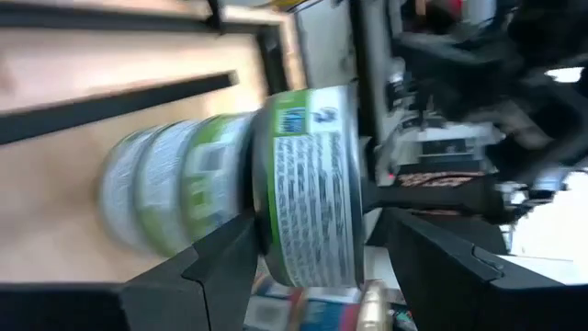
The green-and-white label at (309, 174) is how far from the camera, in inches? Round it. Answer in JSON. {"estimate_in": 4}
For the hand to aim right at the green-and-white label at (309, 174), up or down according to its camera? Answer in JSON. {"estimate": "up"}
